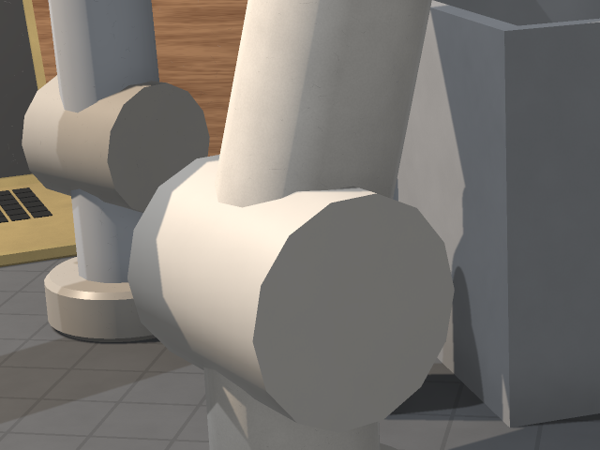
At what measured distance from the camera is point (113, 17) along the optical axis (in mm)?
941

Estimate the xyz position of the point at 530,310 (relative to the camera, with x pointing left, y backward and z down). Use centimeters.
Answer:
(-12.5, -79.7, 4.7)

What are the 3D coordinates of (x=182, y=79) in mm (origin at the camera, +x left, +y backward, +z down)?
(123, -1533, -152)

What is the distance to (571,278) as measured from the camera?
0.798 meters

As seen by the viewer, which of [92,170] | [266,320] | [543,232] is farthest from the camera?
[92,170]

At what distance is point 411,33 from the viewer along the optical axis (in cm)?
61.1

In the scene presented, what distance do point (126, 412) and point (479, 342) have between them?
0.690ft

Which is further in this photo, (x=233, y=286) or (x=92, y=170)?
(x=92, y=170)

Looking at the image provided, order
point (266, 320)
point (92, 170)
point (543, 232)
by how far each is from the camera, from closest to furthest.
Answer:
point (266, 320)
point (543, 232)
point (92, 170)

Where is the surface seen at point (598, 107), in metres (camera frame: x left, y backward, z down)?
(-0.158, -0.777, -0.062)

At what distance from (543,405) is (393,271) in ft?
0.796

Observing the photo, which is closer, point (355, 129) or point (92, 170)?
point (355, 129)

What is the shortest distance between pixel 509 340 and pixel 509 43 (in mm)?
162

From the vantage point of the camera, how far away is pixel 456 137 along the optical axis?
84.0 cm

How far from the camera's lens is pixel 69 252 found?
1177 mm

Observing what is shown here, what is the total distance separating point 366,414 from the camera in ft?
2.012

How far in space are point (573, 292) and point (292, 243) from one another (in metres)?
0.273

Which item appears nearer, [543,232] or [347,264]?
[347,264]

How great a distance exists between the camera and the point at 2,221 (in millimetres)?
1247

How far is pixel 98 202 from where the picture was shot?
3.198 ft

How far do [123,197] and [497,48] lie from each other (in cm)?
29.4

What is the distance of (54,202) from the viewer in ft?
4.277

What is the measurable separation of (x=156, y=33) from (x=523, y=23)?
1.637 feet
